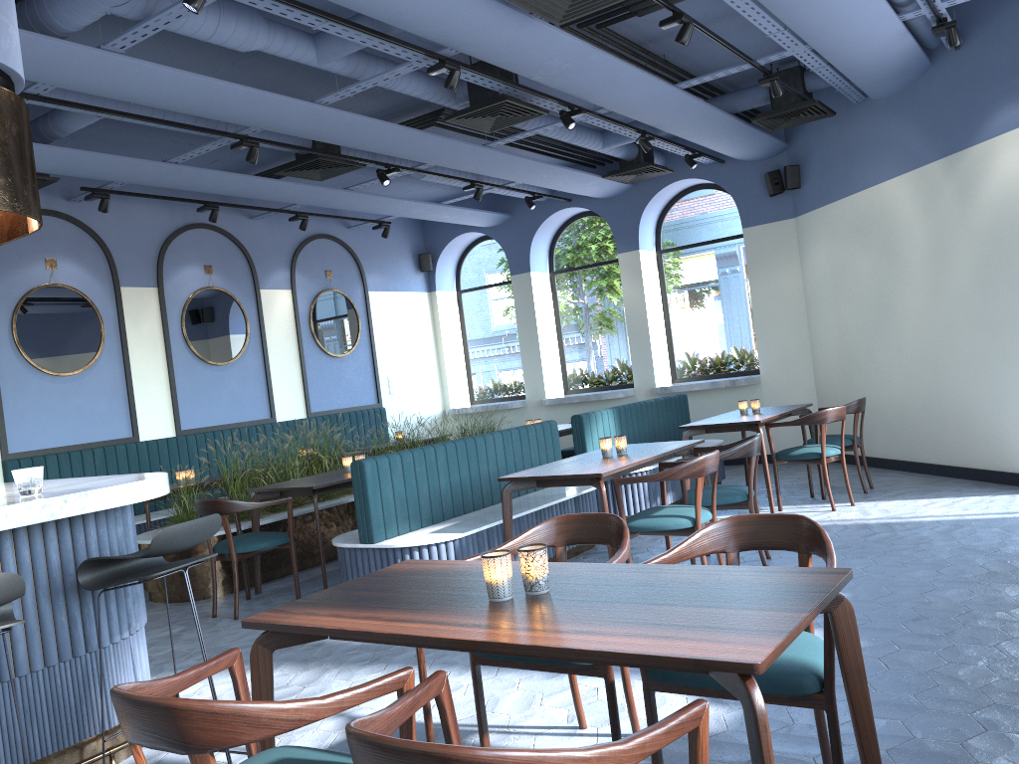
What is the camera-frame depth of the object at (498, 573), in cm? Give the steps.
Edges: (495, 551), (502, 601)
Actual size across the line of sight ≈ 13.3 cm
Size in pixels = √((502 - 495)² + (601 - 551)²) = 50 px
Focal length ≈ 880 px
Depth = focal length · actual size / size in pixels = 880 · 13.3 / 50 = 234.1 cm
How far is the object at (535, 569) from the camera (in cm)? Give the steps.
Edges: (531, 544), (536, 594)
Actual size across the line of sight ≈ 13.3 cm
Size in pixels = √((536 - 531)² + (594 - 544)²) = 50 px
Depth = focal length · actual size / size in pixels = 880 · 13.3 / 50 = 234.1 cm
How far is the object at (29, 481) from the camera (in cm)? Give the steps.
Edges: (11, 473), (43, 473)
Actual size across the line of sight ≈ 12.4 cm
Size in pixels = 43 - 11 = 32 px
Depth = focal length · actual size / size in pixels = 880 · 12.4 / 32 = 341.0 cm
